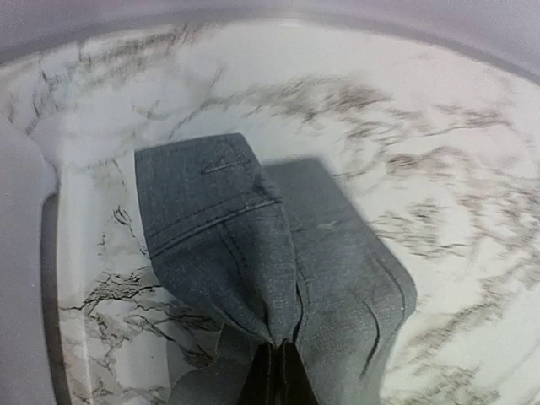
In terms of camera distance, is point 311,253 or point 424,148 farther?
point 424,148

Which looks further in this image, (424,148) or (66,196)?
(424,148)

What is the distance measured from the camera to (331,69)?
0.618 ft

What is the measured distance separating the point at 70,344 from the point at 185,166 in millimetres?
147

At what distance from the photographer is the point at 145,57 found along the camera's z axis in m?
0.178

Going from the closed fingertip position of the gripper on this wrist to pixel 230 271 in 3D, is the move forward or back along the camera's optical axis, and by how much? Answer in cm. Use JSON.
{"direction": "forward", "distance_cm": 4.2}

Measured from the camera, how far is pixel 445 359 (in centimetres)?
16.4

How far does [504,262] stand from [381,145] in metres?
0.145

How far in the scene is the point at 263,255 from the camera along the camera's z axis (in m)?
0.139

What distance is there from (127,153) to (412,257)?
0.655 ft

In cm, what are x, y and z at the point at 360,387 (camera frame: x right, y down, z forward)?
(5.4, 11.4, 15.1)

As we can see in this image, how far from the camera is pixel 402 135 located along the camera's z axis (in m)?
0.185

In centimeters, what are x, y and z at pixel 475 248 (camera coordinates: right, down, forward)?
(15.2, 3.0, 17.8)

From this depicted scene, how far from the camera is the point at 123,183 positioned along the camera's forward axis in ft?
0.538

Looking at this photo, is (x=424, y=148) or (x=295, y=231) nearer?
(x=295, y=231)

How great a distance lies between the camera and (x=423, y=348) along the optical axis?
164 mm

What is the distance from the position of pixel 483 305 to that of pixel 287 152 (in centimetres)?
19.0

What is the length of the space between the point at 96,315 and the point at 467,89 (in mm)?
342

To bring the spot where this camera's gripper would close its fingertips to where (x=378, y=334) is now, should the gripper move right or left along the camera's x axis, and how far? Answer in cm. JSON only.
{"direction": "right", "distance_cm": 6.3}

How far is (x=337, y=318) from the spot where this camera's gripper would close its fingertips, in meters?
0.071

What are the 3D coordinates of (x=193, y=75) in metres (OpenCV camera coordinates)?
(-0.057, -0.093, 0.179)

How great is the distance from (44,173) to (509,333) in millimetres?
373

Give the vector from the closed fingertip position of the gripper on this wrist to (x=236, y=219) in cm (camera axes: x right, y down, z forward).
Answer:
(-2.1, -4.7, 5.4)

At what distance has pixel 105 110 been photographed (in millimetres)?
170

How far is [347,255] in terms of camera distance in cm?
16.6
